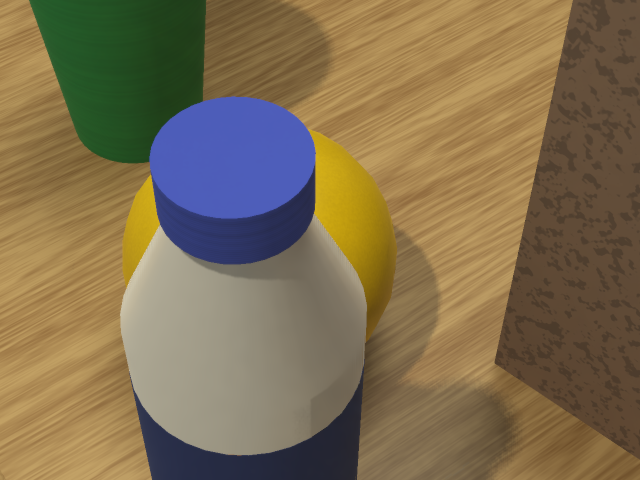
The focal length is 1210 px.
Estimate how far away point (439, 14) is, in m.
0.48
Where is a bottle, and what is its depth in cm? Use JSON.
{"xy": [243, 306], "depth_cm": 22.7}
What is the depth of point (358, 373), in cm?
25.8
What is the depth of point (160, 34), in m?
0.38
